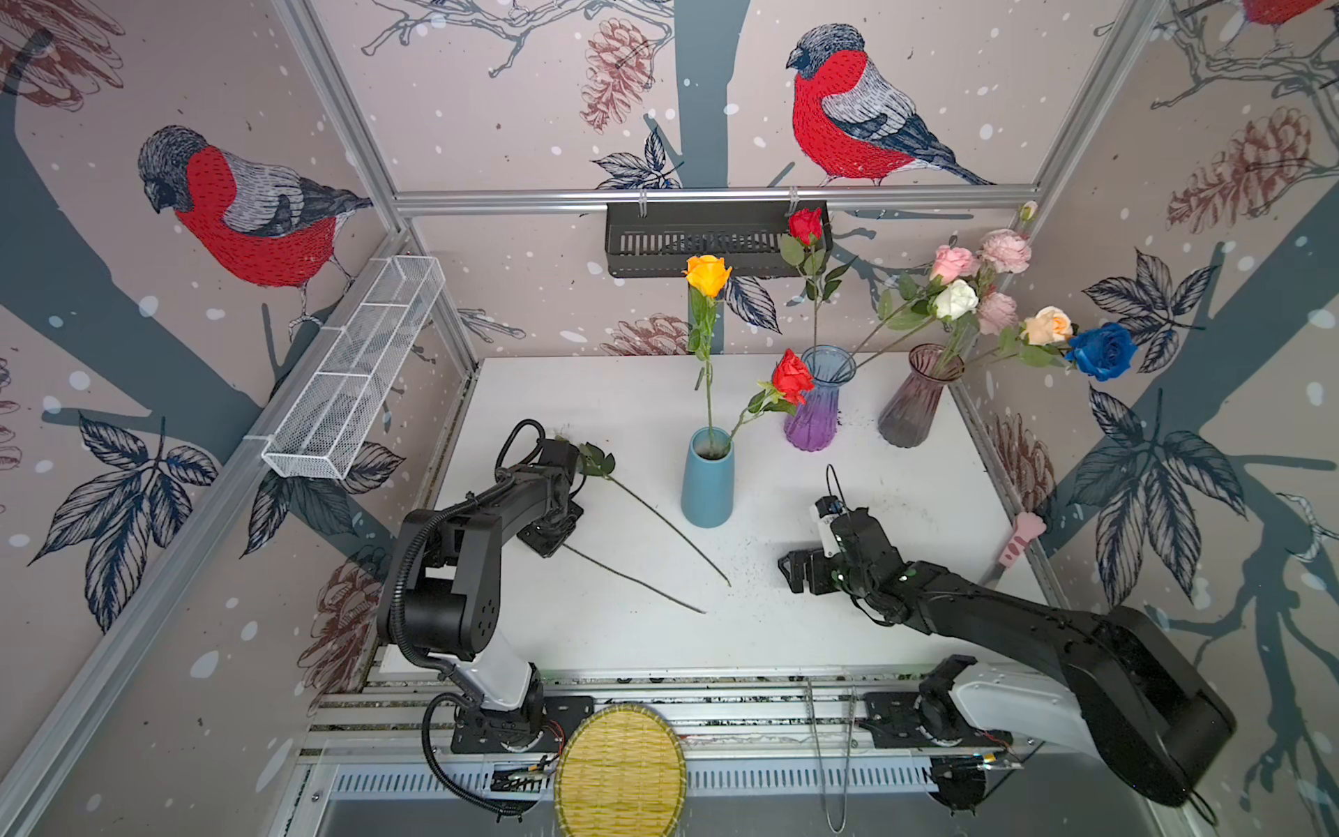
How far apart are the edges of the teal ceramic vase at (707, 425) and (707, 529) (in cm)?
22.5
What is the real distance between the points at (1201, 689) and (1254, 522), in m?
0.30
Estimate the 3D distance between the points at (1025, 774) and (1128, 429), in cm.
51.7
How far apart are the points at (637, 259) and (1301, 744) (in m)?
1.08
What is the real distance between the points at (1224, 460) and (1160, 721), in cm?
39.9
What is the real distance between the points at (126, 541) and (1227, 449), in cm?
124.6
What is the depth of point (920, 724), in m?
0.73
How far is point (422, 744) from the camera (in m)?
0.69
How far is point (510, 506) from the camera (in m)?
0.58
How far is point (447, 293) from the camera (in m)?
1.15
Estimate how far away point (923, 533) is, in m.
0.95
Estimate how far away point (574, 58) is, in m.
0.82
